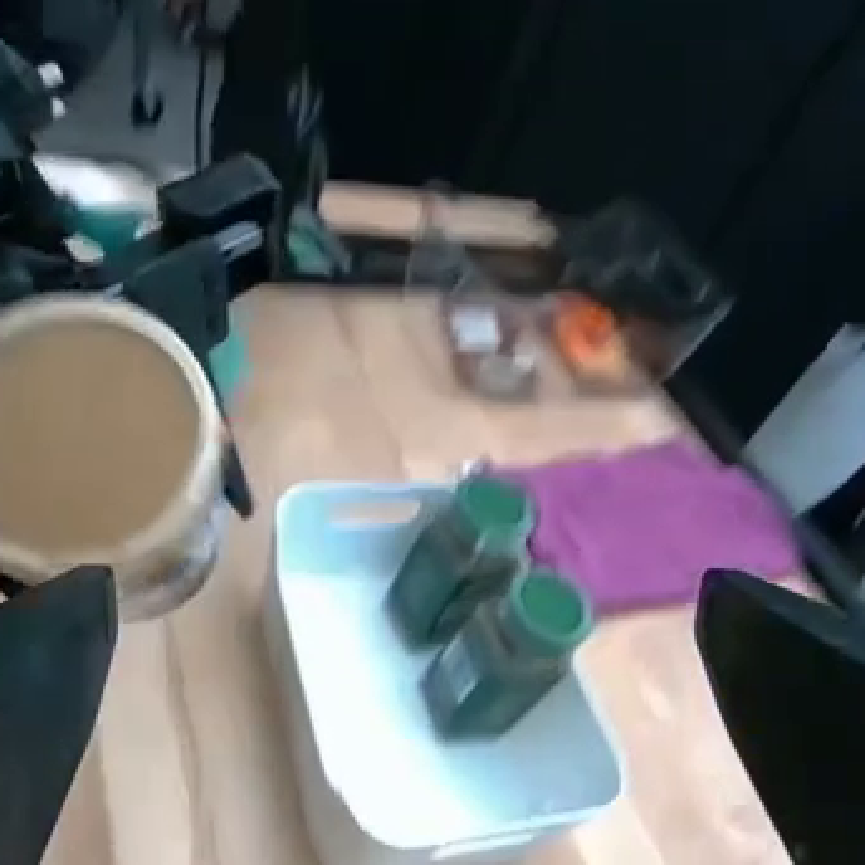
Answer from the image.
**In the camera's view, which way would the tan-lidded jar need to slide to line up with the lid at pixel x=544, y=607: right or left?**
Right.

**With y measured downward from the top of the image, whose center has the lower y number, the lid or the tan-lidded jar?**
The tan-lidded jar.

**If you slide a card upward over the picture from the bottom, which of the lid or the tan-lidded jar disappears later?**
The tan-lidded jar.

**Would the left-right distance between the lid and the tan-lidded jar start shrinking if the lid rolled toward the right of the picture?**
No.

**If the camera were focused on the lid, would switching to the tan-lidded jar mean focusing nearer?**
Yes.

